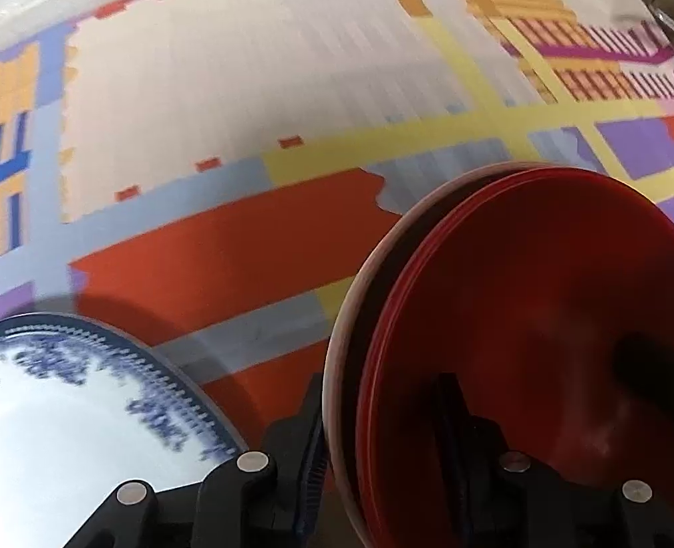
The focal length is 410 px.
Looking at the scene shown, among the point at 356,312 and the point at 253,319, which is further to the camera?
the point at 253,319

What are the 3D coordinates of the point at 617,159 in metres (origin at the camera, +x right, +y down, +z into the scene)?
(0.224, -0.096, 0.267)

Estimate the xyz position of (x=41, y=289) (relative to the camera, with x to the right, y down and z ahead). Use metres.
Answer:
(-0.161, 0.007, 0.181)

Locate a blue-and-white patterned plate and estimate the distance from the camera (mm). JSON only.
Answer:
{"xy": [55, 430], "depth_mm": 151}

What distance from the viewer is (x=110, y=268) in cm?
19.0

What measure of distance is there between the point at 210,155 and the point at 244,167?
22 millimetres

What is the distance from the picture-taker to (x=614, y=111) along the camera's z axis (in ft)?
0.96

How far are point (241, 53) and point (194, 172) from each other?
0.10m

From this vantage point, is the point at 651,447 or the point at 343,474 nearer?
the point at 343,474

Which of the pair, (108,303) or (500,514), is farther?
(108,303)

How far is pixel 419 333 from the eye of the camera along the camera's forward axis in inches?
4.29

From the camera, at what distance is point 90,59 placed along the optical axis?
0.24 m

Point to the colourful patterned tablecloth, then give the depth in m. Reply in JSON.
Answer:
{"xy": [255, 95], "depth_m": 0.239}

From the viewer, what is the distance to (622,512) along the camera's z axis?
0.175 feet

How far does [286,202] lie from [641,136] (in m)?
0.33

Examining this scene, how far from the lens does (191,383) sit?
15.1 cm

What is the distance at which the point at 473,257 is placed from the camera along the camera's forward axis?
0.11 m

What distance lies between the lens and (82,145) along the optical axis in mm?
214

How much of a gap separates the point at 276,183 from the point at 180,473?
151 millimetres
